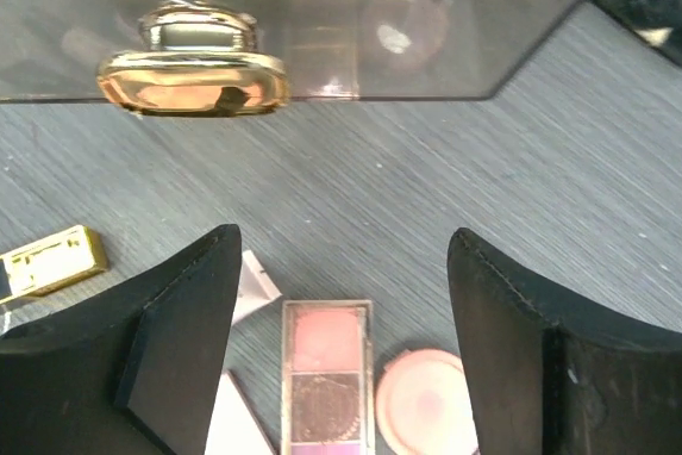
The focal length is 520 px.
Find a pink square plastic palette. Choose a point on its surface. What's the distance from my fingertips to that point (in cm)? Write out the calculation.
Where the fingertips would meet: pixel (340, 238), depth ≈ 14.9 cm
Pink square plastic palette: pixel (326, 412), depth ≈ 25.9 cm
Forward = object depth − fingertip depth = 25.9 − 14.9 = 11.0 cm
Right of the fingertips ≈ -0.9 cm
Down from the fingertips ≈ 10.2 cm
Straight-line distance = √(forward² + right² + down²) = √(11.0² + (-0.9)² + 10.2²) = 15.0 cm
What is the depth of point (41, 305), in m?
0.26
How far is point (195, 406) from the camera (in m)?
0.11
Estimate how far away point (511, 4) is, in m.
0.11
